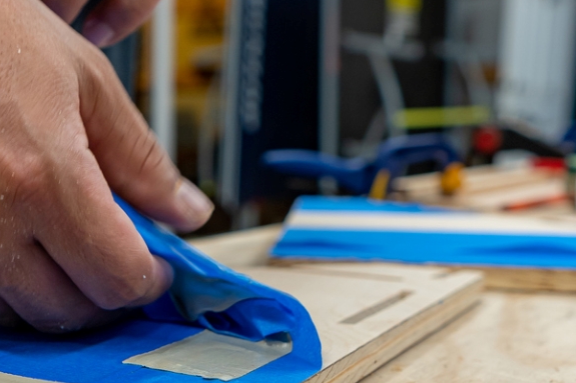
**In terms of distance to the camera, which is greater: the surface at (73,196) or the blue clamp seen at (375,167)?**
blue clamp seen at (375,167)

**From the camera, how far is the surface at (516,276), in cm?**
60.0

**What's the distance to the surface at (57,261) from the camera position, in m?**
0.405

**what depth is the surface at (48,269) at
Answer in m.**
0.408

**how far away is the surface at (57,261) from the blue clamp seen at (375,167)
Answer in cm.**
63.5

